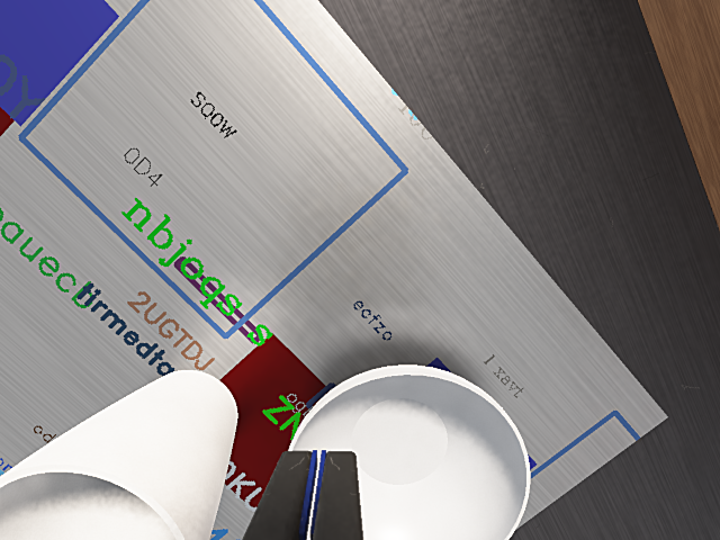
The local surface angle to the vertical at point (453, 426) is 62°.
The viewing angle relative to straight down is 11°.
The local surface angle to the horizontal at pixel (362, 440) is 0°.
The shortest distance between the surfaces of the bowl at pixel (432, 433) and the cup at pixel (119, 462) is 1.1 inches.
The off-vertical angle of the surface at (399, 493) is 62°.
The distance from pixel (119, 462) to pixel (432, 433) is 6.6 inches.
